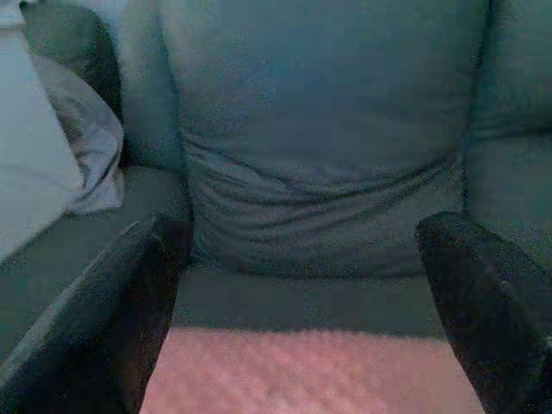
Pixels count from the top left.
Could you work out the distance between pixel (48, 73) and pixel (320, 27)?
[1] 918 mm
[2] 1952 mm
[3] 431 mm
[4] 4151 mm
3
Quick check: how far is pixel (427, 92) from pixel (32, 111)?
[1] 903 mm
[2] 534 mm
2
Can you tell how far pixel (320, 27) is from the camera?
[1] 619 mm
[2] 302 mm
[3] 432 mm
3
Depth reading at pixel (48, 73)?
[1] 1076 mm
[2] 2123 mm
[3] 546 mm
3
